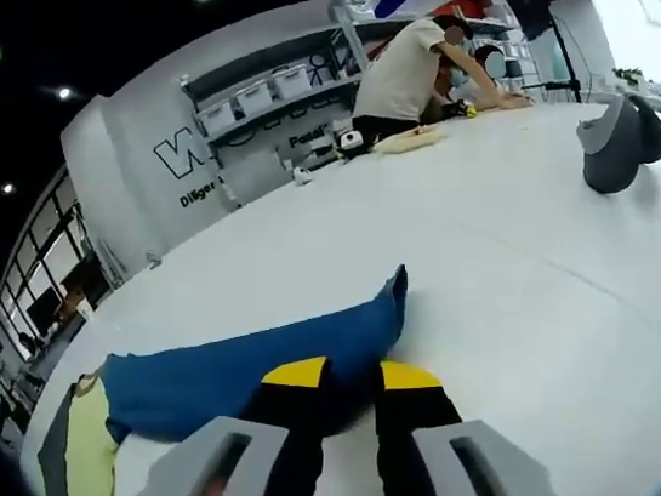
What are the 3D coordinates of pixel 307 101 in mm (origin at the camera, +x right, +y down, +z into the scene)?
(-241, -1436, 2214)

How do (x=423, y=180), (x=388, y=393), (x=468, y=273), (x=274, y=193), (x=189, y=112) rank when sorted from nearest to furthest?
1. (x=388, y=393)
2. (x=468, y=273)
3. (x=423, y=180)
4. (x=274, y=193)
5. (x=189, y=112)

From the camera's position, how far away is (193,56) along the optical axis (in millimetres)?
1850

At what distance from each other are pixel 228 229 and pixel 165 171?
2.221 meters

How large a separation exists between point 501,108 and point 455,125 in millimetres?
346

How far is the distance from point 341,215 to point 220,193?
2.428 m

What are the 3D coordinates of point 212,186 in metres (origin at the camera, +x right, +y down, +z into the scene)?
(-1.219, -0.631, 2.397)

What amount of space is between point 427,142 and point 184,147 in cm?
248.4

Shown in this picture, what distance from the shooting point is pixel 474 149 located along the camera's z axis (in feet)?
1.355

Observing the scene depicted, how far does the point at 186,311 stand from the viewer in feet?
1.016

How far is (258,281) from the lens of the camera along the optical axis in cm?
29.3

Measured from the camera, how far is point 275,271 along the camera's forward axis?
301mm

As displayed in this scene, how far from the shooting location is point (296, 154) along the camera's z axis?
2.495 metres

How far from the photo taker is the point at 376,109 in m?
1.002

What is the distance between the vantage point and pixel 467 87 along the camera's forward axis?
1.127m

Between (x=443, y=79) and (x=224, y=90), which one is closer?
(x=443, y=79)

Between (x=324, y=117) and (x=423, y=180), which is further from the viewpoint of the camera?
(x=324, y=117)

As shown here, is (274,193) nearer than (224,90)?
Yes

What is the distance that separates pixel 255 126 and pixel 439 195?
95.24 inches

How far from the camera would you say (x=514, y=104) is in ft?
2.545

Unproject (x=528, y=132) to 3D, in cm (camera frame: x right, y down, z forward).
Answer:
(42.8, -25.3, 39.3)

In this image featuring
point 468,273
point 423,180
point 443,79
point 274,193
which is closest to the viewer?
point 468,273

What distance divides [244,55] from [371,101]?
4.672 ft
